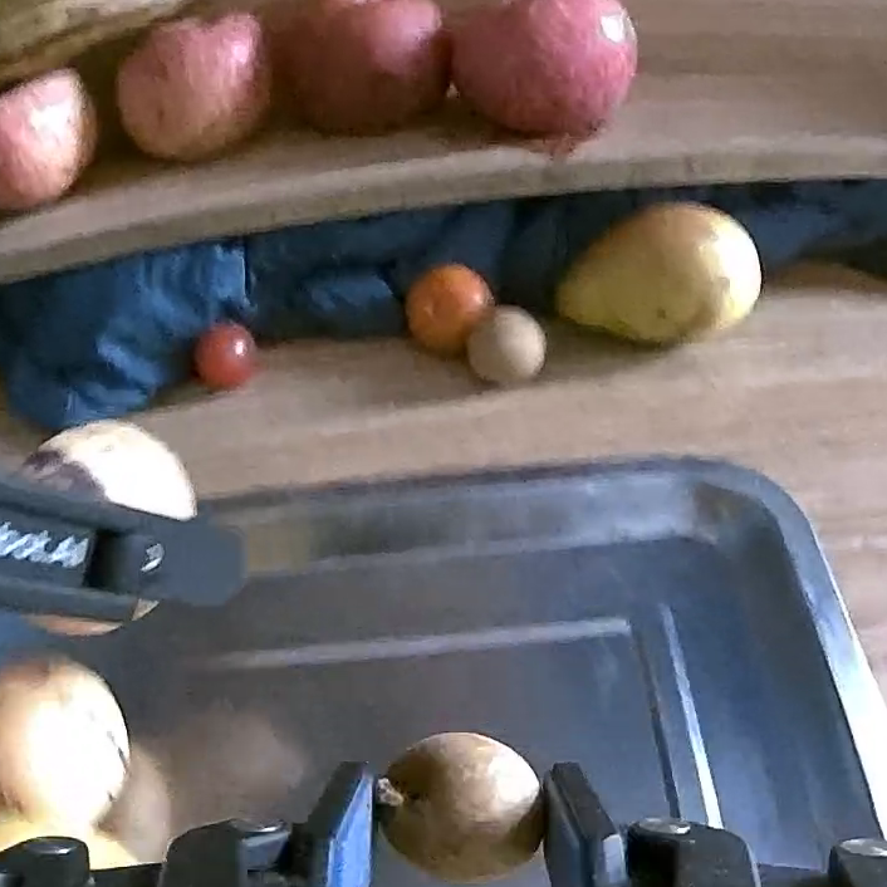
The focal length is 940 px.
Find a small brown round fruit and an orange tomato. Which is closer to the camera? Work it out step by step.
Small brown round fruit: at (459, 804), depth ≈ 13.4 cm
Orange tomato: at (451, 299), depth ≈ 33.7 cm
Compare the depths: 13.4 < 33.7
Answer: small brown round fruit
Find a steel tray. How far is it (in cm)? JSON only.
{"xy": [647, 623], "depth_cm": 25.7}
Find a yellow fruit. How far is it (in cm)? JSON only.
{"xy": [675, 272], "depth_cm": 31.2}
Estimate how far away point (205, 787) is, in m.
0.233
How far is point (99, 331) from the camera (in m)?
0.334
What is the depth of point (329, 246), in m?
0.343
